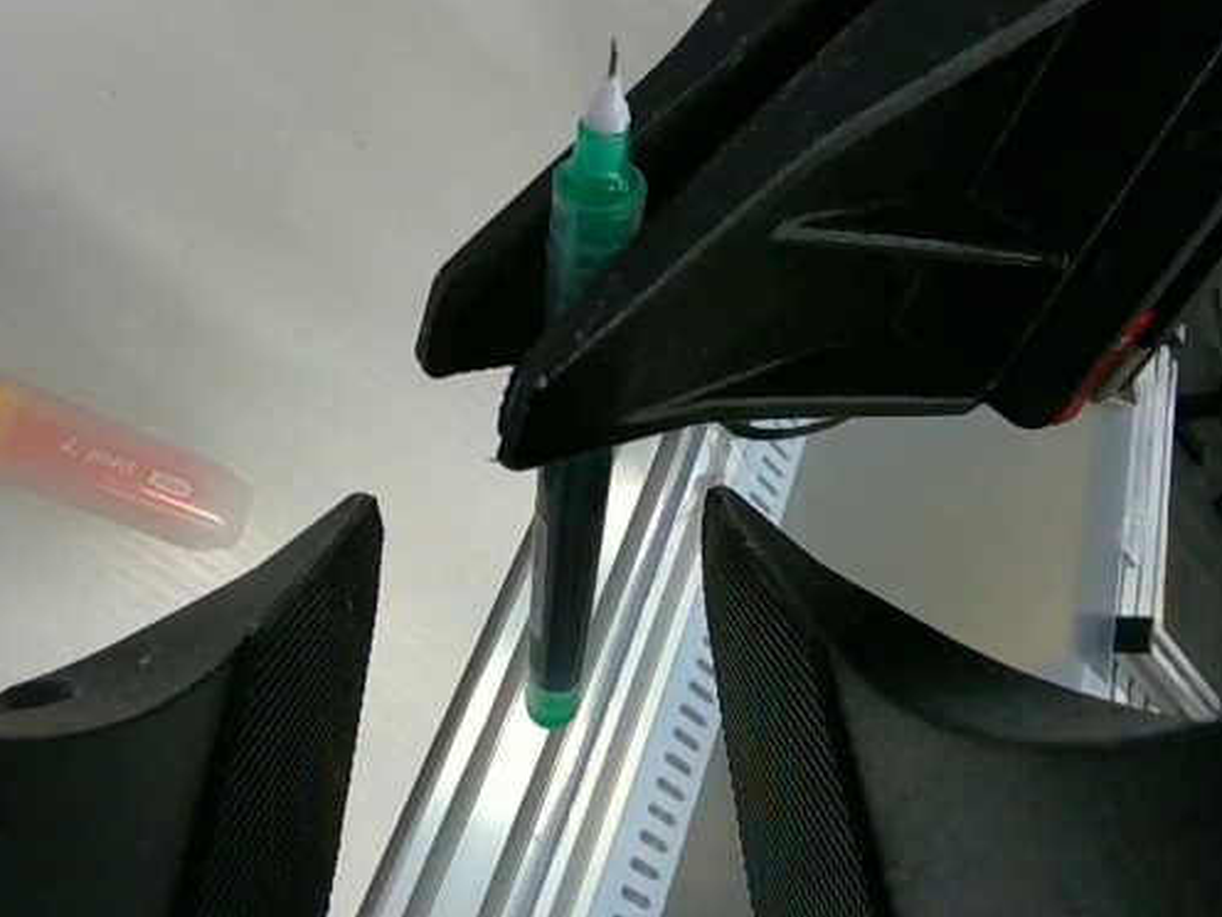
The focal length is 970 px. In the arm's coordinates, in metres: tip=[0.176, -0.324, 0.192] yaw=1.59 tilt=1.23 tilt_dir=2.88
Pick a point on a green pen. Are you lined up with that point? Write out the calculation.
Green pen: at (597, 188)
Spot straight below the gripper: (159, 576)
Error right in the picture ≈ -0.031 m (measured parallel to the ground, though from here the point appears right of the landing spot)
Error up in the picture ≈ 0.025 m
Picture right, in the arm's axes = (cos(yaw), sin(yaw)) = (cos(1.59), sin(1.59)) = (-0.019, 1.000)
Picture up, in the arm's axes = (-sin(yaw), cos(yaw)) = (-1.000, -0.019)
Move = error right · picture right + error up · picture up = -0.031 · (-0.019, 1.000) + 0.025 · (-1.000, -0.019) = (-0.024, -0.031) m
Target = tip + move = (0.176, -0.324) + (-0.024, -0.031) = (0.152, -0.355) m
Length of the move = √((-0.024)² + (-0.031)²) = 0.039 m
Lined up (within 0.02 m)? 0.039 ≥ 0.02, so no
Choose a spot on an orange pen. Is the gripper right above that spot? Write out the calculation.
Orange pen: at (6, 430)
Spot straight below the gripper: (159, 576)
Error right in the picture ≈ -0.048 m
Error up in the picture ≈ 0.036 m
Picture right, in the arm's axes = (cos(yaw), sin(yaw)) = (cos(1.59), sin(1.59)) = (-0.019, 1.000)
Picture up, in the arm's axes = (-sin(yaw), cos(yaw)) = (-1.000, -0.019)
Move = error right · picture right + error up · picture up = -0.048 · (-0.019, 1.000) + 0.036 · (-1.000, -0.019) = (-0.035, -0.049) m
Target = tip + move = (0.176, -0.324) + (-0.035, -0.049) = (0.141, -0.373) m
Length of the move = √((-0.035)² + (-0.049)²) = 0.060 m
Lined up (within 0.02 m)? 0.060 ≥ 0.02, so no
